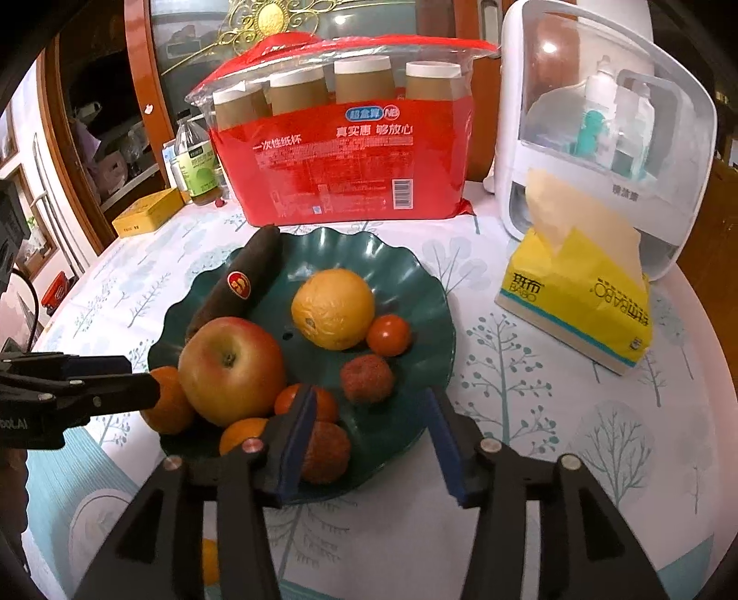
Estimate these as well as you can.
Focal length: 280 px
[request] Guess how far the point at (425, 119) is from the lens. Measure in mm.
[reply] 212 mm
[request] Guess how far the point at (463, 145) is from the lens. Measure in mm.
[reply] 245 mm
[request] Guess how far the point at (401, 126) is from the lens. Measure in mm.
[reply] 220 mm
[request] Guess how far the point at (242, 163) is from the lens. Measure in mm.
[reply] 254 mm
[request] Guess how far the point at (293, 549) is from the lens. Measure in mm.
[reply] 116 mm
